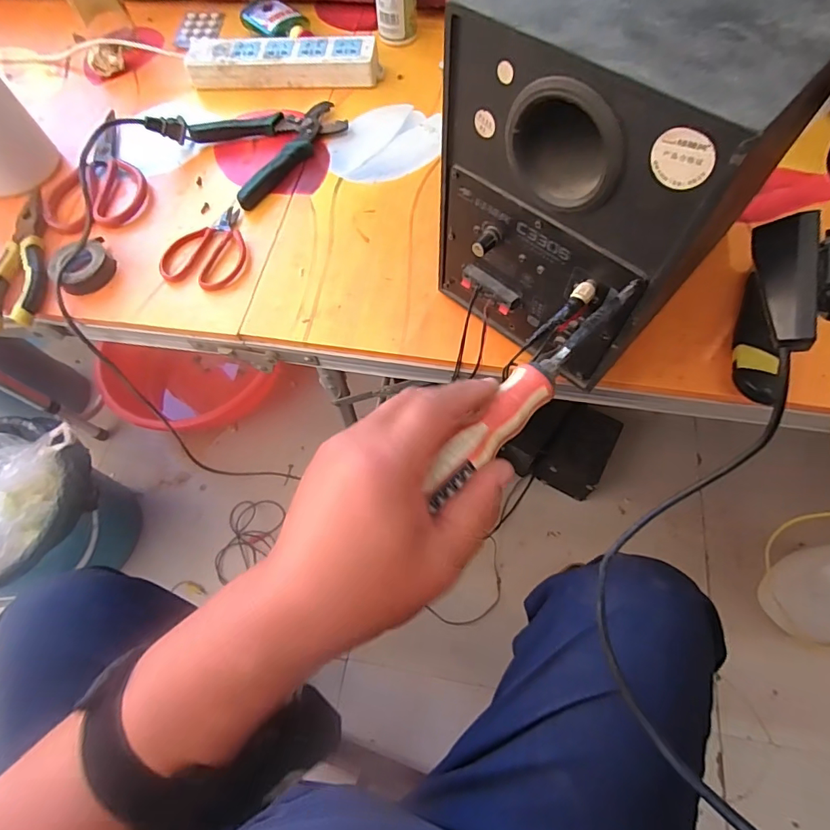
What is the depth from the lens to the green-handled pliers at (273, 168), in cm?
51.3
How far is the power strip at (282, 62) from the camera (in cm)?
55.8
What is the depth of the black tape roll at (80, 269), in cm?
45.3
